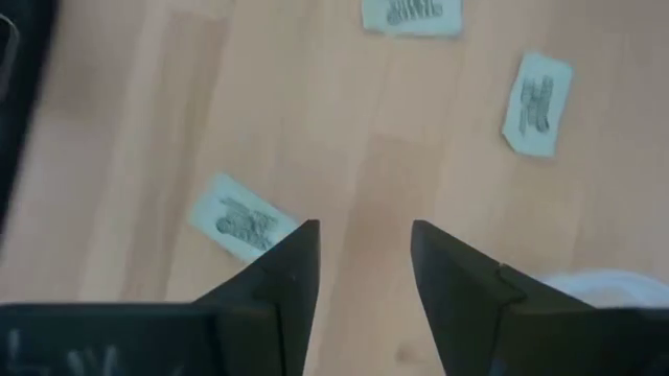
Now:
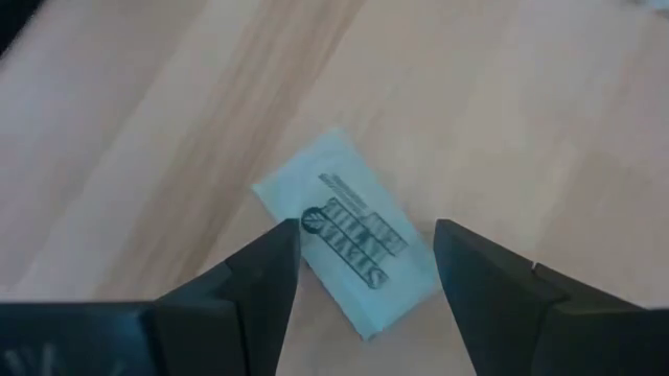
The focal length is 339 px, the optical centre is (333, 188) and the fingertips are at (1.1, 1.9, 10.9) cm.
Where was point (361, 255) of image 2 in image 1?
[255, 236]
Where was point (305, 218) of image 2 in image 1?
[218, 226]
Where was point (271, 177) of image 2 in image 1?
[193, 210]
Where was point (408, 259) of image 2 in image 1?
[281, 230]
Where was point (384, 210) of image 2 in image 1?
[259, 207]
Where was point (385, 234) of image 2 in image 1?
[264, 221]
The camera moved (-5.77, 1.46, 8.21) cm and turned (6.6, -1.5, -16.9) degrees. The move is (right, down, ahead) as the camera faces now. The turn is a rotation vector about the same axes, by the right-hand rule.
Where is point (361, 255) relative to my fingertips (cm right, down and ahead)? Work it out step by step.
Match in image 1: (255, 236)
Lens distortion: small
Without the rotation = (255, 236) rotated by (-6.6, 1.5, 16.9) degrees = (246, 252)
Disparity in x = 246 - 361 = -115 px
Pixels from centre = 246 - 333 = -87 px
Depth = (focal length * move right - pixels from centre * move ahead) / disparity = (339 * (-5.77) - (-87) * 8.21) / (-115) = (-1956.03 - (-714.27)) / (-115) = -1241.76 / (-115) = 10.8 cm
Right of the camera = (x - centre x) * depth / focal length = (361 - 333) * 10.8 / 339 = 0.9 cm
Down from the camera = (y - centre y) * depth / focal length = (255 - 188) * 10.8 / 339 = 2.1 cm
From the fingertips = (right, down, depth) - fingertips = (0.9, 2.1, 10.8) - (1.1, 1.9, 10.9) = (-0.2, 0.2, -0.1) cm
Between the fingers? yes
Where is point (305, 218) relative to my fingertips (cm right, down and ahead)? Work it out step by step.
Match in image 1: (218, 226)
Lens distortion: small
Without the rotation = (218, 226) rotated by (-6.6, 1.5, 16.9) degrees = (214, 231)
Disparity in x = 214 - 305 = -91 px
Pixels from centre = 214 - 333 = -119 px
Depth = (focal length * move right - pixels from centre * move ahead) / disparity = (339 * (-5.77) - (-119) * 8.21) / (-91) = (-1956.03 - (-976.99)) / (-91) = -979.04 / (-91) = 10.8 cm
Right of the camera = (x - centre x) * depth / focal length = (305 - 333) * 10.8 / 339 = -0.9 cm
Down from the camera = (y - centre y) * depth / focal length = (218 - 188) * 10.8 / 339 = 1.0 cm
From the fingertips = (right, down, depth) - fingertips = (-0.9, 1.0, 10.8) - (1.1, 1.9, 10.9) = (-2.0, -0.9, -0.1) cm
Between the fingers? yes
